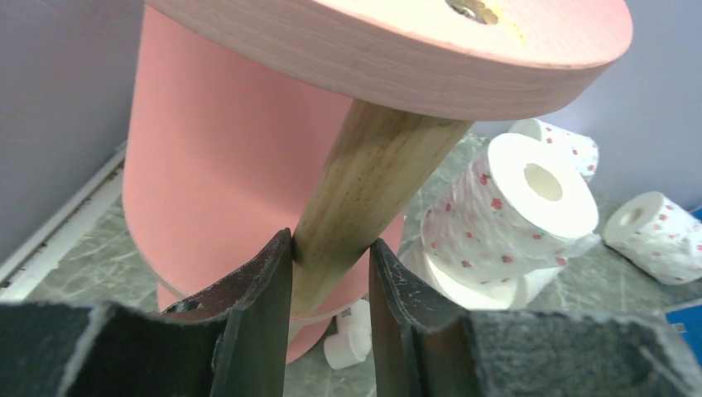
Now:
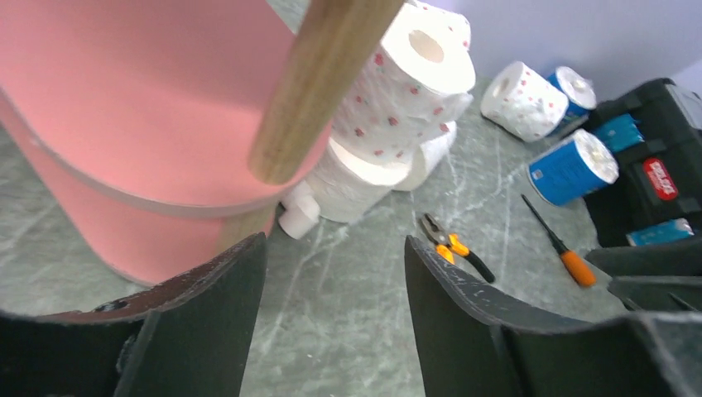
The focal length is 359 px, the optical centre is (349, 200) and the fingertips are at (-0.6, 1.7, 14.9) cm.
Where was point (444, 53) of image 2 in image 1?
[563, 190]
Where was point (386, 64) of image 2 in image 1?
[505, 210]
